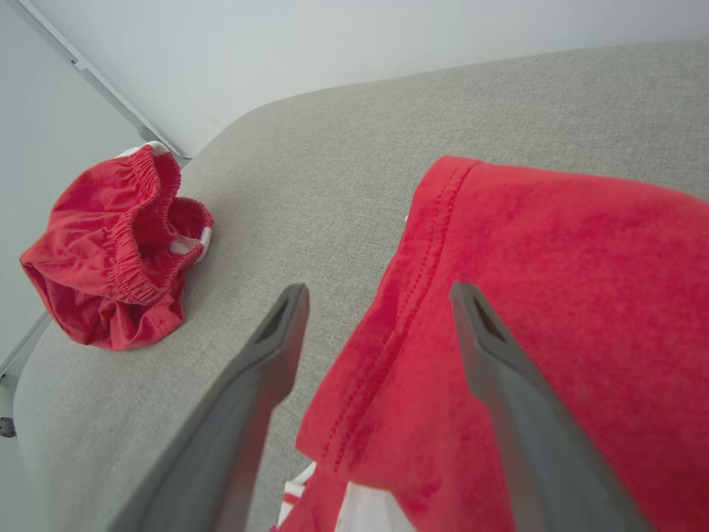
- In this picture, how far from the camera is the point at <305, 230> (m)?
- Roughly 0.229 meters.
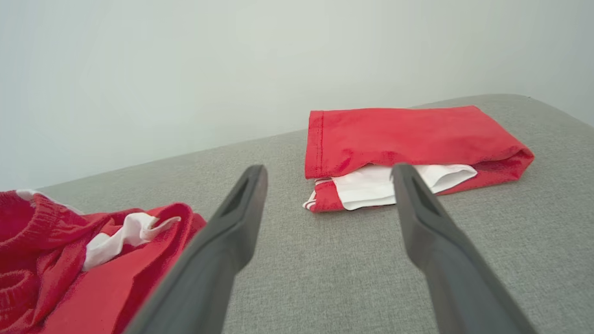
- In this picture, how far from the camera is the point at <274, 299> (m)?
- Roughly 0.224 meters.
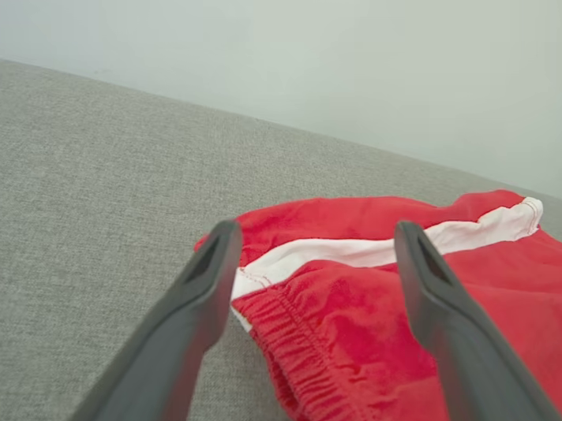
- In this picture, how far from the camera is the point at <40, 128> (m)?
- Roughly 0.227 meters.
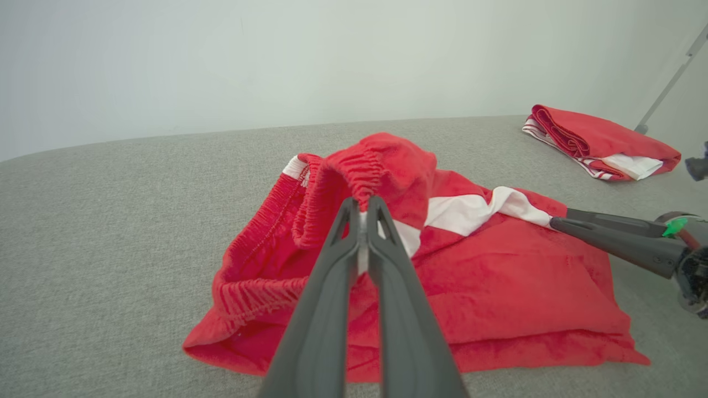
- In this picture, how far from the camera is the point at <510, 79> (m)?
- Roughly 0.603 meters.
